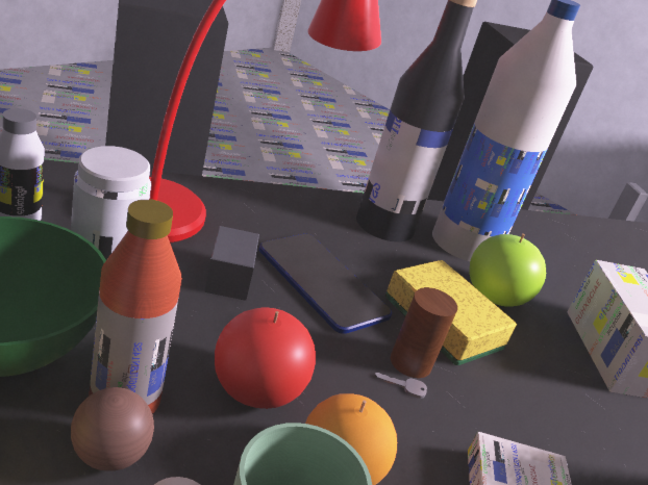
* **the jar @ (107,194) / the bottle @ (511,133) distance:** 17.2 inches
* **more remote of the ball @ (111,429) and the bottle @ (511,133):** The bottle
* **depth reading for the jar @ (107,194):** 24.6 inches
* **the spot at (47,207) depth (from camera):** 29.6 inches
